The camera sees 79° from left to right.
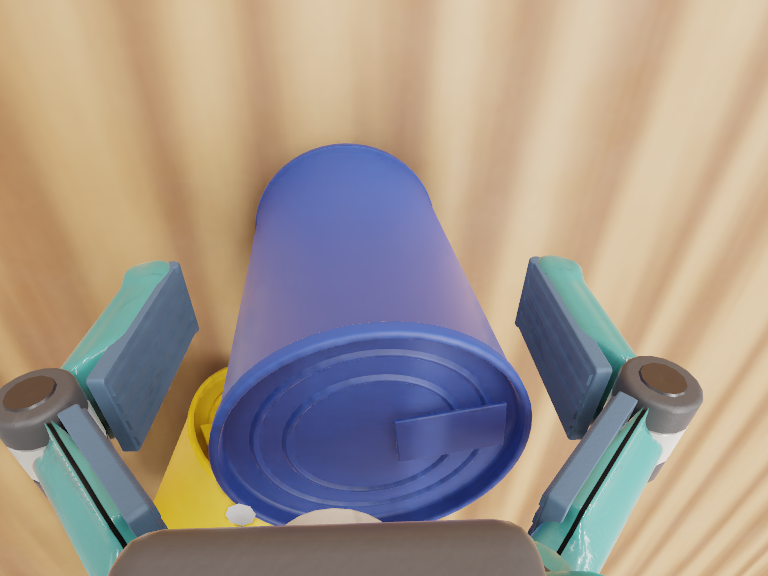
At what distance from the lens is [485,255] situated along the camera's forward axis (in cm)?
19.4

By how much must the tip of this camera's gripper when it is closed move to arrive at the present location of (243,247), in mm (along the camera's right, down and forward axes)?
(-46, -16, 41)

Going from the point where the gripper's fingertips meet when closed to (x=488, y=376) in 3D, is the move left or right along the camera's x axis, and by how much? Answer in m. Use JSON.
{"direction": "right", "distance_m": 0.029}

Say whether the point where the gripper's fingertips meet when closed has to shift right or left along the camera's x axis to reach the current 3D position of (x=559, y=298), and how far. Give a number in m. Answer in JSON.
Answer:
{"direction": "right", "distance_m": 0.051}

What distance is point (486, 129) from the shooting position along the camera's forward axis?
16.3cm

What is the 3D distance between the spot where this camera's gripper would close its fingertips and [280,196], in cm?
3.8

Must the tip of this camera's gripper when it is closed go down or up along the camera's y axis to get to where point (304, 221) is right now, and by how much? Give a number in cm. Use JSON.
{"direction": "up", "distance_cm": 1.8}

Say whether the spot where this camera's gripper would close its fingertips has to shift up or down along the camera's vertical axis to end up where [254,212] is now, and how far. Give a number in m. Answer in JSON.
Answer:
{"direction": "up", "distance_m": 0.029}

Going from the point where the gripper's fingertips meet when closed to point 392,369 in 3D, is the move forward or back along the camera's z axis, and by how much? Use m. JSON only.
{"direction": "back", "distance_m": 0.047}

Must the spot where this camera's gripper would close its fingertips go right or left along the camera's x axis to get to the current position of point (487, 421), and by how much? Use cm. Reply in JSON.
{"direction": "right", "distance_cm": 3.0}

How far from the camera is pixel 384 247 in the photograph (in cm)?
10.4

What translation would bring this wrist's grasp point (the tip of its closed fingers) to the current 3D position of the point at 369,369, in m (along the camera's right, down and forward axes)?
(0.005, 0.015, -0.048)

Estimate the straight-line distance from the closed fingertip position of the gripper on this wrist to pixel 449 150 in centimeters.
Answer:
6.6

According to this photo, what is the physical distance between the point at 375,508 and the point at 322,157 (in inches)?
4.16

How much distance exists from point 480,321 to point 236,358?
0.167ft

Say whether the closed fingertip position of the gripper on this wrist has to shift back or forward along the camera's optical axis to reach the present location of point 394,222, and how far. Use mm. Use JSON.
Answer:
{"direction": "back", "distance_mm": 20}

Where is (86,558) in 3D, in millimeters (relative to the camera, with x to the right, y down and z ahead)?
(-47, 43, 73)

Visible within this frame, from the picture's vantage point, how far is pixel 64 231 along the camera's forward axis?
0.16 meters

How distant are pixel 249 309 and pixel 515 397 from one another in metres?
0.06

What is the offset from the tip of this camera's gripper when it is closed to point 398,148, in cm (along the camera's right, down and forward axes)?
(1.3, -5.0, 2.7)
